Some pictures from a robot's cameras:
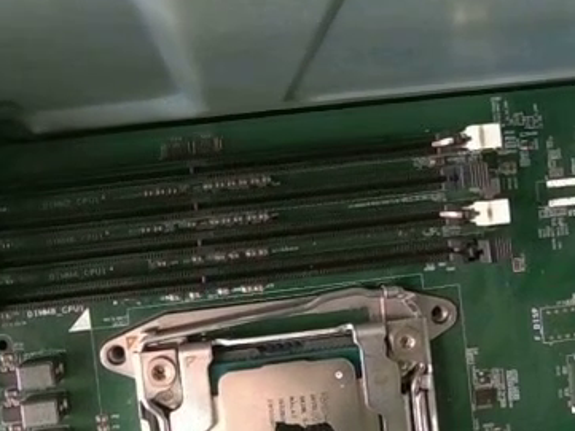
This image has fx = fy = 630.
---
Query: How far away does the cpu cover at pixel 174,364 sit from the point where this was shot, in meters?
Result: 0.174 m
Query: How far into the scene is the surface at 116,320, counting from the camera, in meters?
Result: 0.179 m
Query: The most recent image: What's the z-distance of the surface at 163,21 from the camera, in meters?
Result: 0.093 m
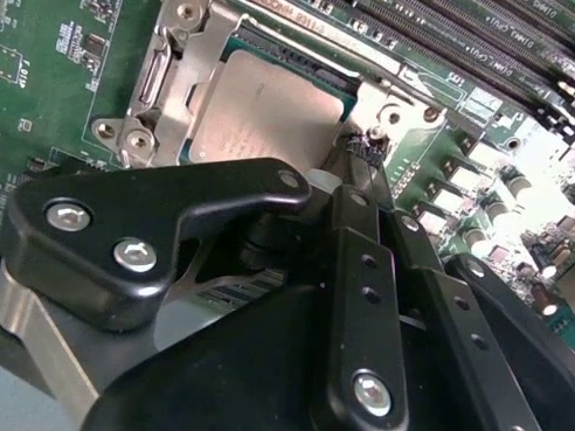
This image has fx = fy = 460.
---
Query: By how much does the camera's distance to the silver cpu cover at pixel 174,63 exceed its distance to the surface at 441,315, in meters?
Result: 0.052 m
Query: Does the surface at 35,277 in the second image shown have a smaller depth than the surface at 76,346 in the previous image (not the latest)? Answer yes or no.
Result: Yes
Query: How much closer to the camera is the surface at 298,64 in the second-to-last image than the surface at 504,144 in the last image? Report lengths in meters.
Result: 0.031 m
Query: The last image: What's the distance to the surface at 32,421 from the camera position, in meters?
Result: 0.146 m
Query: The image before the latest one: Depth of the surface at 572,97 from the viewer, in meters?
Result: 0.189 m
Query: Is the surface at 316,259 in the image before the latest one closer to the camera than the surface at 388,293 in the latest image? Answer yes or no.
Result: No
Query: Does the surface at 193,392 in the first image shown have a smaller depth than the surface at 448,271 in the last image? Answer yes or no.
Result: No
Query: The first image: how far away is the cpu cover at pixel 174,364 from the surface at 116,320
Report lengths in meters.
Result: 0.021 m
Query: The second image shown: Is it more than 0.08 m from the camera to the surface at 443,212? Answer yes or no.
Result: Yes
